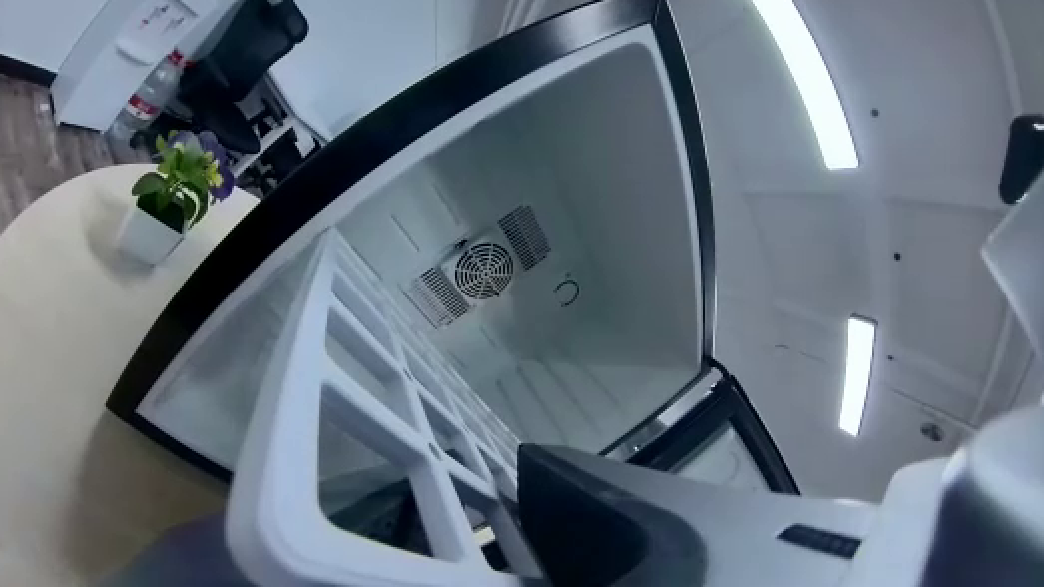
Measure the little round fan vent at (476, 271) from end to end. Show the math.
Physical size ≈ 8.3 cm
Edges: (454, 271), (514, 271)
Apparent size = 514 - 454 = 60 px
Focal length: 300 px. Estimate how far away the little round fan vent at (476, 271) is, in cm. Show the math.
Distance = focal length · physical size / apparent size = 300 · 8.3 / 60 = 41.5 cm
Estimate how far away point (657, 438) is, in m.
0.31
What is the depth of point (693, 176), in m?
0.19
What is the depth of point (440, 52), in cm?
270.5
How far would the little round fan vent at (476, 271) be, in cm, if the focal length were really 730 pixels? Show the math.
Distance = focal length · physical size / apparent size = 730 · 8.3 / 60 = 101.0 cm
